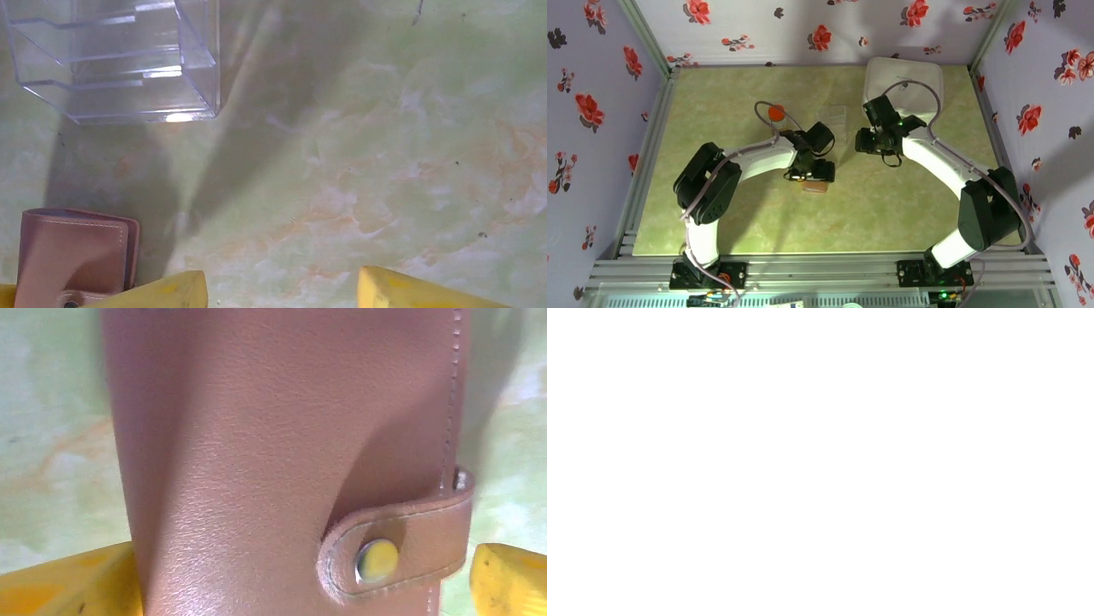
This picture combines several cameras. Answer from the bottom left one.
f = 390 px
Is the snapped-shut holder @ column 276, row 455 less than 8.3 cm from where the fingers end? Yes
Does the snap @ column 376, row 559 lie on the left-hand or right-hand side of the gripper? Right
